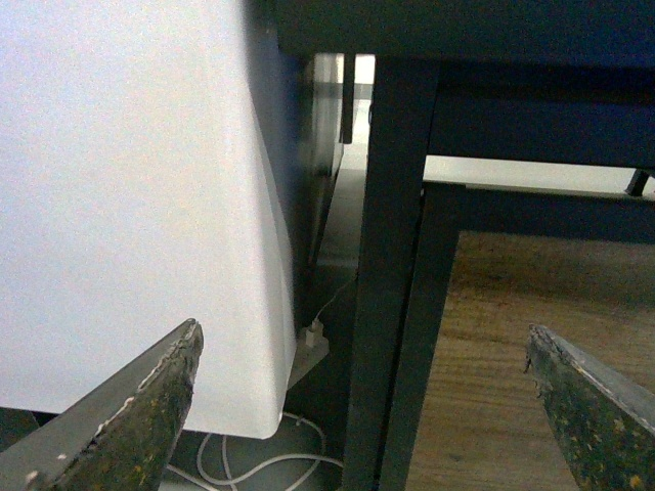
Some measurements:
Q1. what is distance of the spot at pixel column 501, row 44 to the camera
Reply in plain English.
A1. The camera sees the spot at pixel column 501, row 44 at a depth of 17.8 cm.

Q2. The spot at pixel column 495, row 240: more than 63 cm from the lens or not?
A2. Nope

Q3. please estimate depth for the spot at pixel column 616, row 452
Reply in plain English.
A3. Looking through the camera, the spot at pixel column 616, row 452 is about 7.3 cm away.

